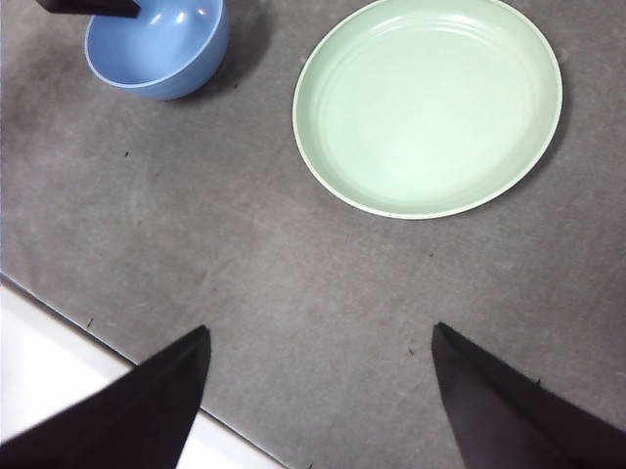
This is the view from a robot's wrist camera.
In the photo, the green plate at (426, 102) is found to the right of the gripper.
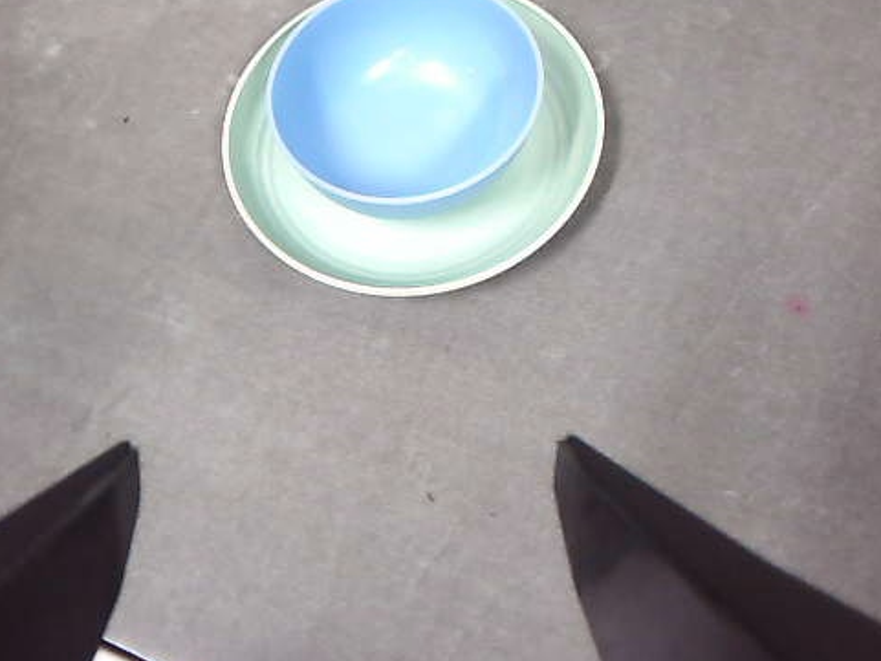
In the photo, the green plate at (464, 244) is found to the right of the gripper.
